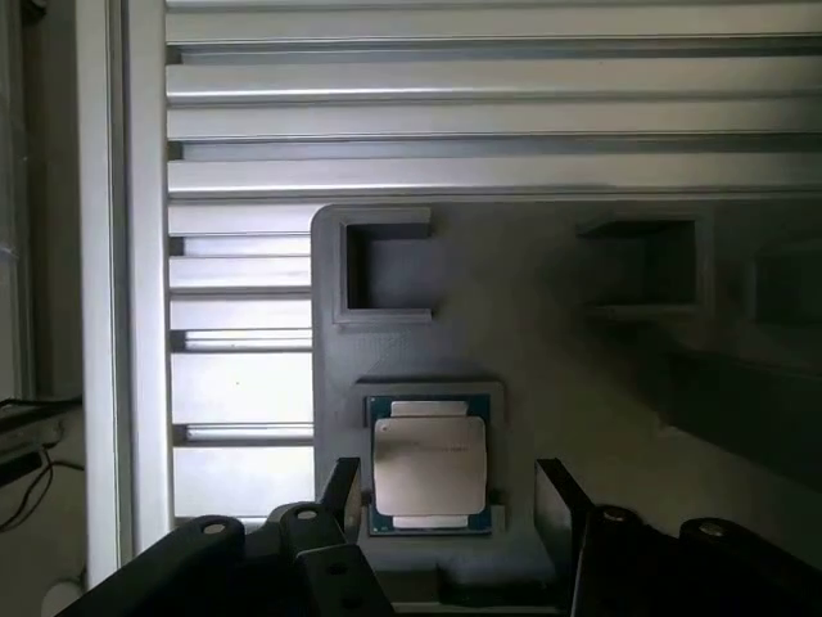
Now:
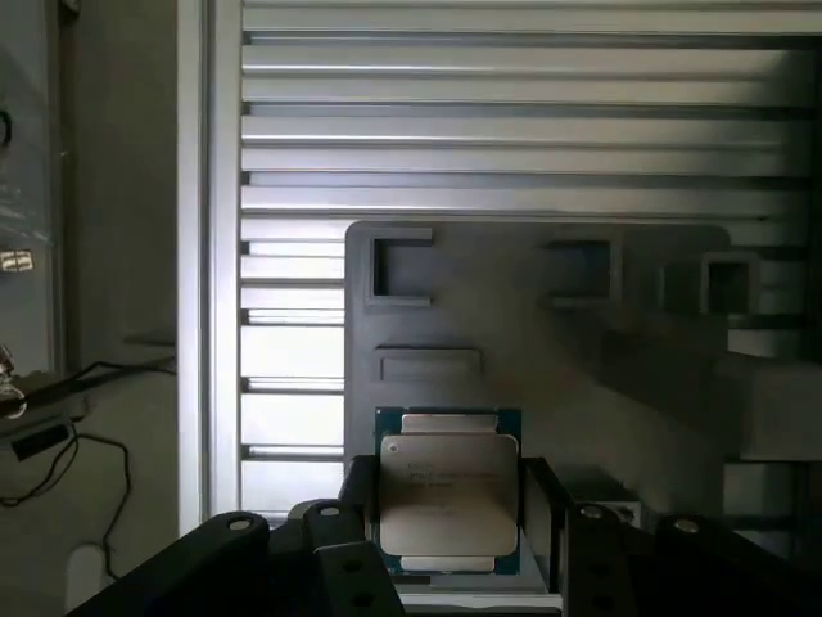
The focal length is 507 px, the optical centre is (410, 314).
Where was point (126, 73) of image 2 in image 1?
hidden
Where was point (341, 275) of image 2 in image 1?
[306, 281]
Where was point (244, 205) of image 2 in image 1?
[172, 187]
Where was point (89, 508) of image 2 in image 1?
[64, 542]
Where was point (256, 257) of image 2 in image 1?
[190, 259]
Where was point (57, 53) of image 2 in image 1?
[20, 51]
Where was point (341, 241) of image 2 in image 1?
[305, 233]
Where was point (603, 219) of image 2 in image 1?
[665, 196]
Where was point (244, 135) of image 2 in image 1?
[171, 92]
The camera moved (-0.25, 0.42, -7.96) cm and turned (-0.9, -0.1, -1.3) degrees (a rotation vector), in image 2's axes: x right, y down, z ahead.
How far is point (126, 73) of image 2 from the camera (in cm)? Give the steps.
In image 1: hidden, so can't triangulate
Depth by eye: about 110.4 cm
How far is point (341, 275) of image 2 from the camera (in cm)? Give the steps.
In image 1: (306, 281)
Lens distortion: small
Corrected for the turn = (306, 281) rotated by (0.9, 0.1, 1.3) degrees = (308, 271)
Disparity in x = 308 - 341 = -33 px
Pixels from centre = 308 - 410 = -102 px
Depth = (focal length * move right - pixels from centre * move ahead) / disparity = (507 * (-0.25) - (-102) * (-7.96)) / (-33) = (-126.75 - 811.92) / (-33) = -938.67 / (-33) = 28.4 cm
